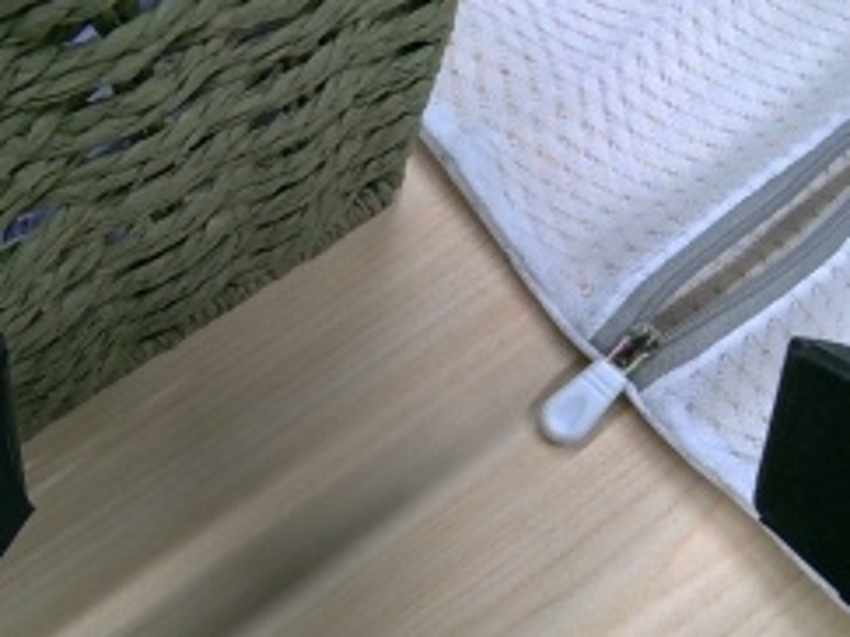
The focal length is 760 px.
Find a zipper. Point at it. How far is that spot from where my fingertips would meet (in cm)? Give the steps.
Where the fingertips would meet: at (403, 374), depth ~ 11.2 cm
Zipper: at (648, 351), depth ~ 16.7 cm
Forward = object depth - fingertip depth = 16.7 - 11.2 = 5.5 cm
Right of the fingertips ~ 5.9 cm
Down from the fingertips ~ -0.4 cm
Total distance = sqrt(forward**2 + right**2 + down**2) = sqrt(5.5**2 + 5.9**2 + (-0.4)**2) = 8.1 cm
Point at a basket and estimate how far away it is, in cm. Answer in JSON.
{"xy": [204, 173], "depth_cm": 11.5}
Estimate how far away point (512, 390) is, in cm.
16.6
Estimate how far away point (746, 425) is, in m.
0.165
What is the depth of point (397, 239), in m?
0.175
